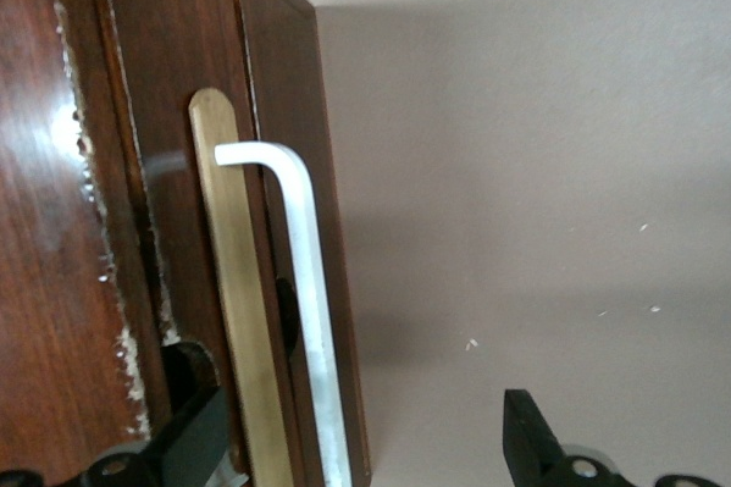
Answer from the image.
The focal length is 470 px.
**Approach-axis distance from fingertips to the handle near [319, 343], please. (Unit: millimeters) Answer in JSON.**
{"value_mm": 17}

